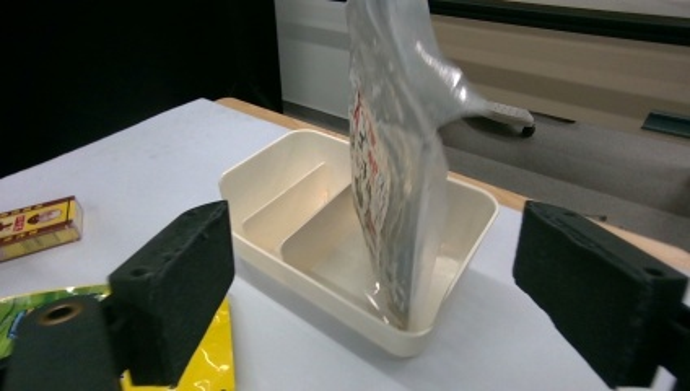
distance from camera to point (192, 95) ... 66.2 inches
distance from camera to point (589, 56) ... 43.7 inches
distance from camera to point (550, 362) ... 11.2 inches
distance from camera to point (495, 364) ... 11.1 inches
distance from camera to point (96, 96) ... 53.9 inches
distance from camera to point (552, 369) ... 11.0 inches
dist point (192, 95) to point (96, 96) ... 16.1 inches
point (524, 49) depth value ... 47.2 inches
